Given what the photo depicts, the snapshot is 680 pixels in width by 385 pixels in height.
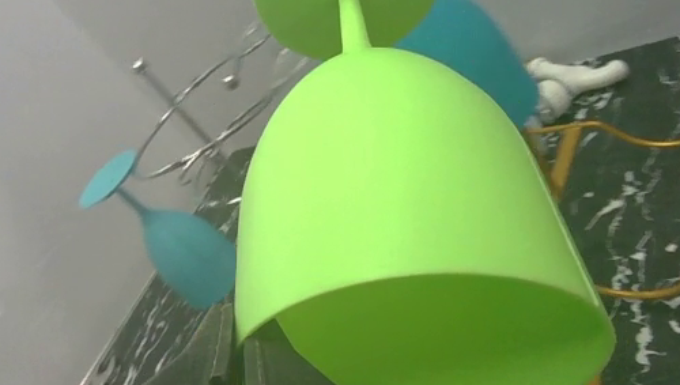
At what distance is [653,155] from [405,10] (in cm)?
37.7

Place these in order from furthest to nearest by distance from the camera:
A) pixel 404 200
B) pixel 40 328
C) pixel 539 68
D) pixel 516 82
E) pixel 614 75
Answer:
pixel 40 328 → pixel 539 68 → pixel 614 75 → pixel 516 82 → pixel 404 200

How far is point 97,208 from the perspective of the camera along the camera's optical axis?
945mm

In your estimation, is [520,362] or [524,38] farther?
[524,38]

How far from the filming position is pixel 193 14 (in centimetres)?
84.4

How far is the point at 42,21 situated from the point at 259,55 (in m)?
0.369

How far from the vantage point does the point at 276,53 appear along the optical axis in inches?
33.16

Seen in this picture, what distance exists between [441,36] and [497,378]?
0.233 metres

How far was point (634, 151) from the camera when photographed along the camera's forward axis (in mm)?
553

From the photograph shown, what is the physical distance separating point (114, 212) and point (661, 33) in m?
0.790

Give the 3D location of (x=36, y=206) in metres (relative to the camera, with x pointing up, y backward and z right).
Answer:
(-0.019, -0.863, -0.475)

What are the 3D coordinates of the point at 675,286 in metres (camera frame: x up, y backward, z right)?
(-0.066, -0.439, 0.228)

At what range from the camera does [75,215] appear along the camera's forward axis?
2.991ft

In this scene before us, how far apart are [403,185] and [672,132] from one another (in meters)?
0.505

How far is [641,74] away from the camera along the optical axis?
616mm

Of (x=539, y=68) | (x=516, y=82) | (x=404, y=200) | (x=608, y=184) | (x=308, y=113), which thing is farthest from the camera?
(x=539, y=68)

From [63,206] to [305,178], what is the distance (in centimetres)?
88.4

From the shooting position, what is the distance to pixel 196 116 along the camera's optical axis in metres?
1.029

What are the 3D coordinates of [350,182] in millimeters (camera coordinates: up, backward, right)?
(2, -121, 2)

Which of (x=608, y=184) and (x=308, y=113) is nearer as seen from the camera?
(x=308, y=113)

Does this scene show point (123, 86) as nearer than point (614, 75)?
No

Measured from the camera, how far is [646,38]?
64.8 cm

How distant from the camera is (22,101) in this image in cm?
86.4
